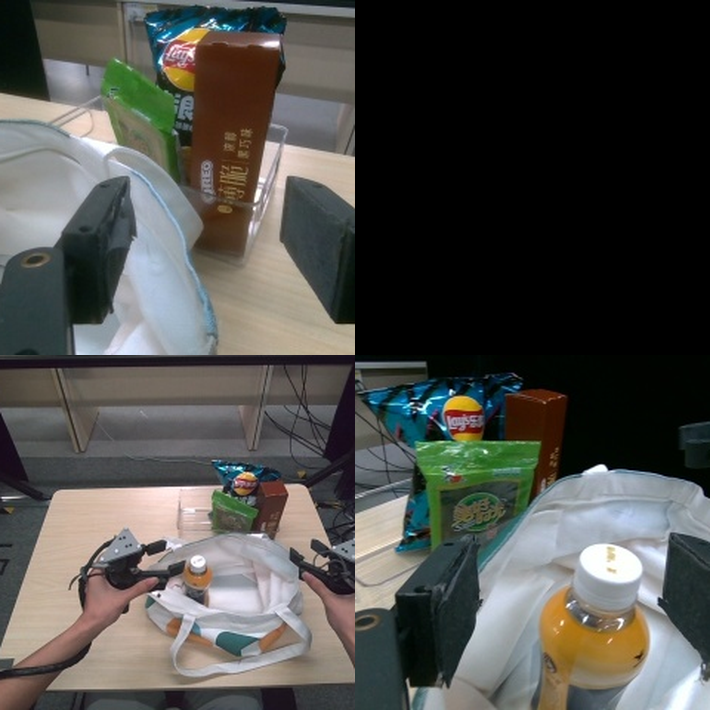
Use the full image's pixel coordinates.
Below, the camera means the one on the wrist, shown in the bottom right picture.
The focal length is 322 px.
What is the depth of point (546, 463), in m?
0.36
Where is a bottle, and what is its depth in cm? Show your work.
Location: (596, 636)
Opposite edges: (539, 624), (648, 633)
Size in the image = sqrt((648 - 539)**2 + (633 - 624)**2) = 109 px
Physical size ~ 5.6 cm
Depth = focal length * physical size / size in the image = 322 * 5.6 / 109 = 16.5 cm
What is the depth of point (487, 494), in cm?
33.2
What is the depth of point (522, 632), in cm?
29.5
